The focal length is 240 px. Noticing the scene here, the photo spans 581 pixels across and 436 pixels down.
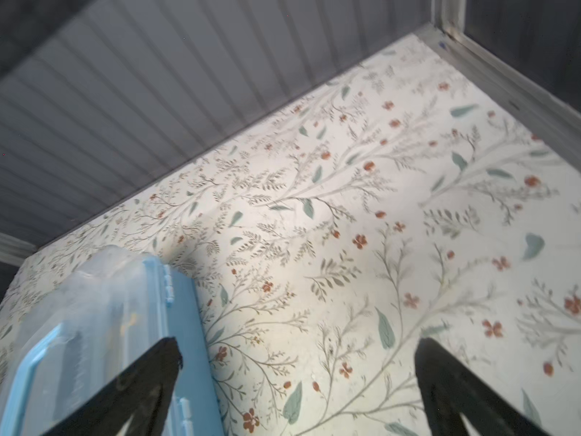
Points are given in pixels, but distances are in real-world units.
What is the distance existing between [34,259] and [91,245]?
0.893 feet

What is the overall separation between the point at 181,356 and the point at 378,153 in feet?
1.08

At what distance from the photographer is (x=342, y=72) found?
0.47 meters

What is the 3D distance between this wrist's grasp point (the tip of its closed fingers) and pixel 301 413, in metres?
0.18

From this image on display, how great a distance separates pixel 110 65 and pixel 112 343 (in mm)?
436

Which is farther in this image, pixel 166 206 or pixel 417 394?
pixel 166 206

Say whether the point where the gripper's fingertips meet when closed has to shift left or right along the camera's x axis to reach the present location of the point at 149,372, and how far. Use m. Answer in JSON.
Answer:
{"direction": "left", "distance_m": 0.046}

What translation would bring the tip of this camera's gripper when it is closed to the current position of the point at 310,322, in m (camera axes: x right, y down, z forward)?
(0.020, 0.058, 0.173)

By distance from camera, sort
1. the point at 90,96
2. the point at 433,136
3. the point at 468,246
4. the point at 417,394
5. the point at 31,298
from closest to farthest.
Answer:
the point at 417,394, the point at 468,246, the point at 433,136, the point at 90,96, the point at 31,298

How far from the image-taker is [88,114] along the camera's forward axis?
49.4 cm

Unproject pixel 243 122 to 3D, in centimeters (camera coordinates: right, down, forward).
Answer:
(-10.7, -20.2, 55.4)

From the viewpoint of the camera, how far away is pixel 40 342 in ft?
0.83

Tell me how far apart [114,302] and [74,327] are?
0.04 m

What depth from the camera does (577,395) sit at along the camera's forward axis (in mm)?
162

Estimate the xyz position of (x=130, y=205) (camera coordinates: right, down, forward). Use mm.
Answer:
(-378, -28, 591)

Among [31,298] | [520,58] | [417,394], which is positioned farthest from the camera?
[31,298]

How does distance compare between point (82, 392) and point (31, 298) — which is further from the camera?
point (31, 298)

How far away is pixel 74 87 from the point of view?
17.87 inches

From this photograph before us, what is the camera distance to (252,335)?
0.29 m

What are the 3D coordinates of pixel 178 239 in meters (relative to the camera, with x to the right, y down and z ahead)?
(-0.200, 0.036, 0.445)

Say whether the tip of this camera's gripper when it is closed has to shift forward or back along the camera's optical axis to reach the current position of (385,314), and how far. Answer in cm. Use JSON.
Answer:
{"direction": "forward", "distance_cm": 14.2}

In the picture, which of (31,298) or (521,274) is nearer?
(521,274)

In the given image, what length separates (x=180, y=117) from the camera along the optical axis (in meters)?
0.53

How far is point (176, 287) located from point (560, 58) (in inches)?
21.32

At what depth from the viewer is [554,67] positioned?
289 mm

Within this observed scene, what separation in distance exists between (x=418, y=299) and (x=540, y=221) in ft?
0.42

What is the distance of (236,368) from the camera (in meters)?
0.28
